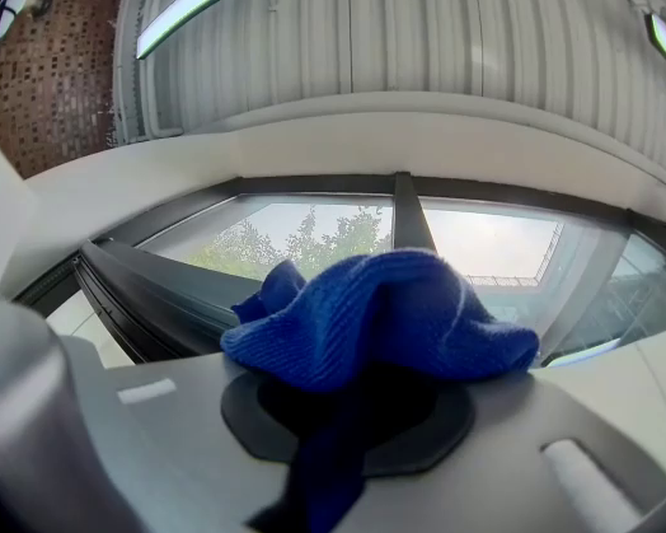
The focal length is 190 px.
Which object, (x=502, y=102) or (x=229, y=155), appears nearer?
(x=502, y=102)

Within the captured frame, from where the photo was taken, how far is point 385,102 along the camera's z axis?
70.2 cm

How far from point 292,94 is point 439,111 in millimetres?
861

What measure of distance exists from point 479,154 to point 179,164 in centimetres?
141.5

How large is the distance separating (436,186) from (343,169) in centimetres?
46.6

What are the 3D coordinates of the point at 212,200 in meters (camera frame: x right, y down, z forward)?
(-0.634, -0.326, 0.886)

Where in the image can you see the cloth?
(384, 321)

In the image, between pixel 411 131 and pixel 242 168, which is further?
pixel 242 168

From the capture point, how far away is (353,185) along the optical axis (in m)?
0.87

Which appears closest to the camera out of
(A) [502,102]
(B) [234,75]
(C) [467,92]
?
(A) [502,102]

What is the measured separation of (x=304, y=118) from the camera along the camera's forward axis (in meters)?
0.78

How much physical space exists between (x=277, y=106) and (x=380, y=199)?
802 mm

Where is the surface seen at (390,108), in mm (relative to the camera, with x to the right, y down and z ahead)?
(269, -759, 712)

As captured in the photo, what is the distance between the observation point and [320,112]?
81.6cm

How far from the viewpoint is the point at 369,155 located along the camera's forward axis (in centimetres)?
80.5

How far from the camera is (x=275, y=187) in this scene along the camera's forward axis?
1.00 metres

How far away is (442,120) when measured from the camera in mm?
615

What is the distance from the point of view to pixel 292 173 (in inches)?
38.02
